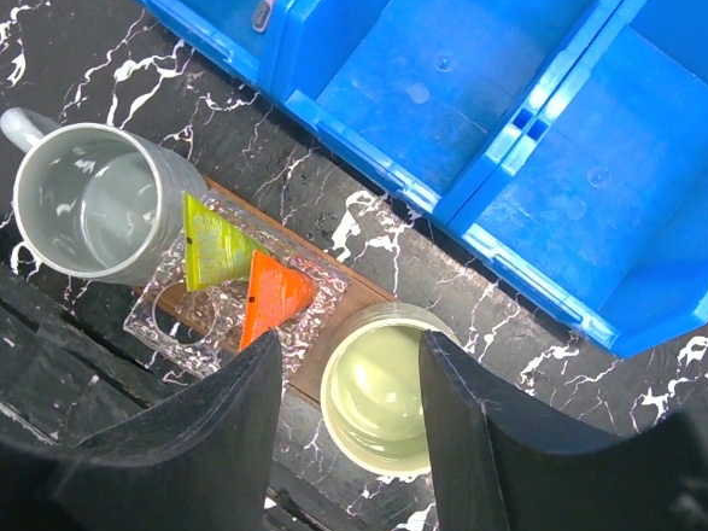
Q1. Which one's further back, the point at (80,257) or the point at (398,291)?
A1. point at (398,291)

Q2. Is the point at (87,117) at less than 0.3 m from the camera? Write 1 for yes and 0 for no.
A2. 0

Q3. how far apart the point at (398,291) and the point at (501,373)
Answer in m. No need to be exact. Just the number.
A3. 0.10

Q4. Please determine how far apart the point at (340,164) and the point at (87,117) are. Answer in m. No need to be exact. Just the number.
A4. 0.21

Q5. Tell me how far it is between the point at (80,257) and the point at (33,292). Answer in m. No need to be exact. Just the number.
A5. 0.12

Q6. In this picture, how far from the camera is the point at (355,191), in m? No need to be exact. Just the number.
A6. 0.42

